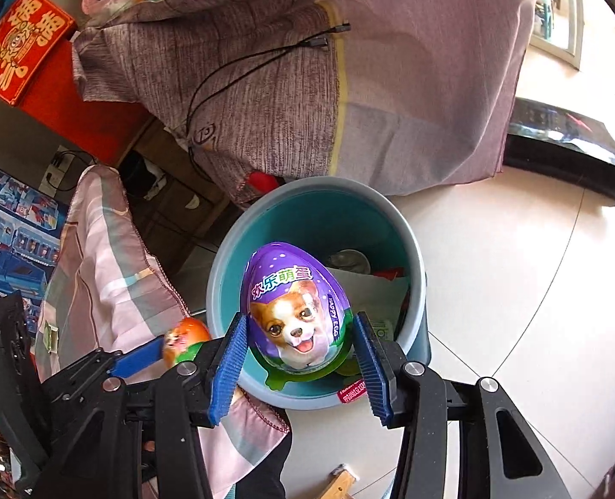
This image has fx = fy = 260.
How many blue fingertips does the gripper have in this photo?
The gripper has two blue fingertips.
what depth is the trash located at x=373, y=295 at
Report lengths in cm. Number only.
30.7
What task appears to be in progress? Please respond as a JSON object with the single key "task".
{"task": "holding a purple egg-shaped package over a bucket, apparently to drop it in or having just lifted it out"}
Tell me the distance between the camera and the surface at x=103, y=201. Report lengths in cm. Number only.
38.2
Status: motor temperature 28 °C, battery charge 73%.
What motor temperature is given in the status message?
The motor temperature is given as 28 °C.
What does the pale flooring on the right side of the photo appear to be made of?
The flooring appears to be made of smooth tiles.
